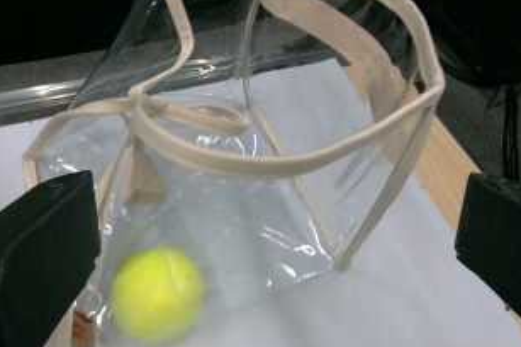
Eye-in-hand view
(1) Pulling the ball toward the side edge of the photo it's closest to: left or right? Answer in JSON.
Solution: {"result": "left"}
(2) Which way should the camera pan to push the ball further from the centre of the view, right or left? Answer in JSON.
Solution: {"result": "right"}
